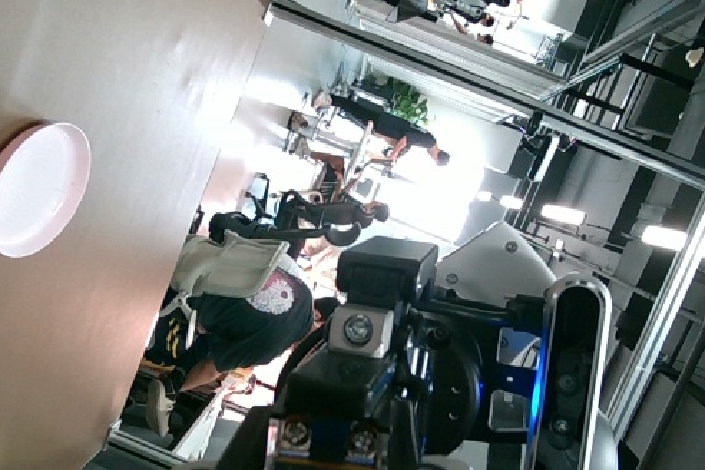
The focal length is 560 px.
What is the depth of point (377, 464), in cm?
14.7
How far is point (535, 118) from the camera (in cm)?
136.3
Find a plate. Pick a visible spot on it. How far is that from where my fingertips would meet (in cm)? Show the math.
Where the fingertips would meet: pixel (329, 433), depth ≈ 16.4 cm
Plate: pixel (36, 181), depth ≈ 71.9 cm
Forward = object depth - fingertip depth = 71.9 - 16.4 = 55.5 cm
Right of the fingertips ≈ -41.7 cm
Down from the fingertips ≈ -11.7 cm
Distance = sqrt(forward^2 + right^2 + down^2) = sqrt(55.5^2 + (-41.7)^2 + (-11.7)^2) = 70.4 cm
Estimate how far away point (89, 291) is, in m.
1.018
